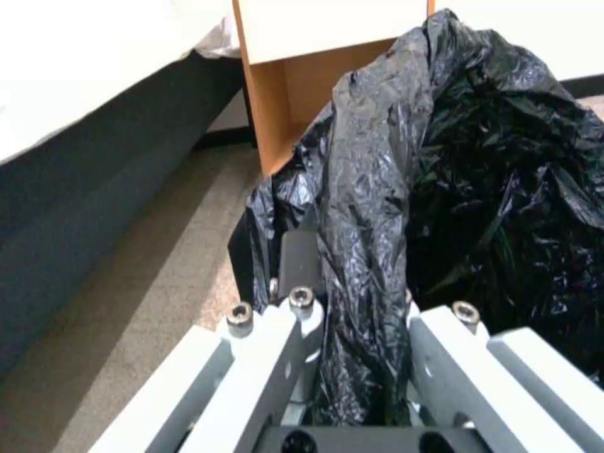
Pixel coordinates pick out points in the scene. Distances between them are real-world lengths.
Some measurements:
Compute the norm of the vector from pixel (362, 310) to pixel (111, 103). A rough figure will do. 46 centimeters
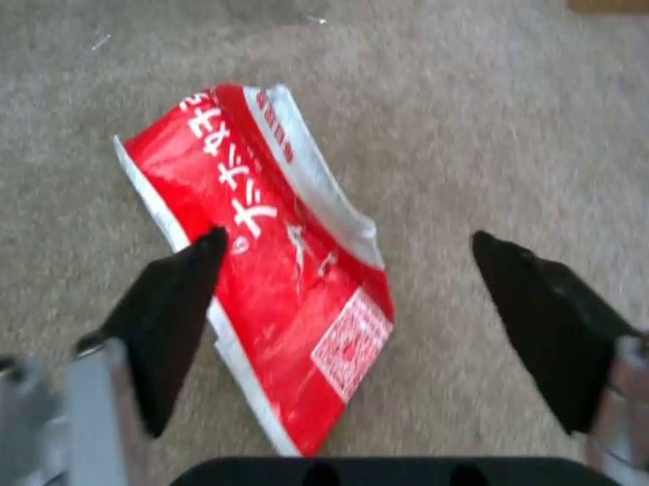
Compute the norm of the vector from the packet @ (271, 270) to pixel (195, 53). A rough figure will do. 15 centimeters
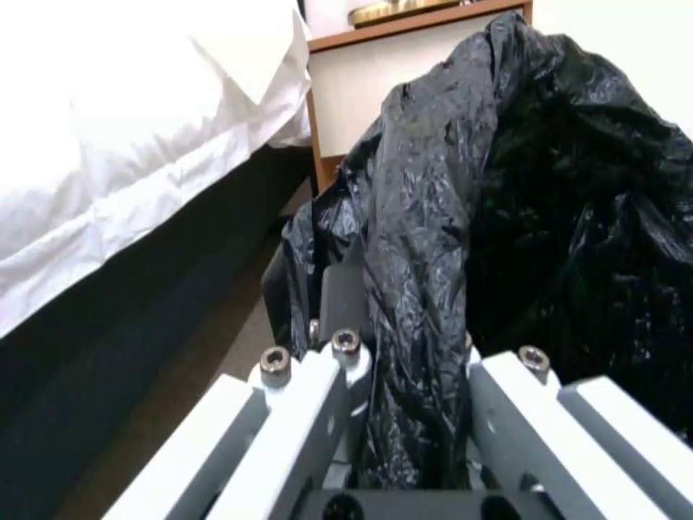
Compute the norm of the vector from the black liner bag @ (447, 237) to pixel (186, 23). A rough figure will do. 42 centimeters
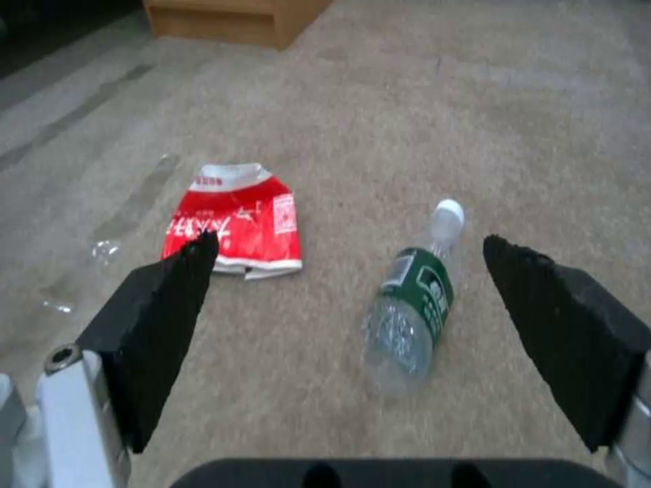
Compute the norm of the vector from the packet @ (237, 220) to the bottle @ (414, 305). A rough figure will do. 21 centimeters
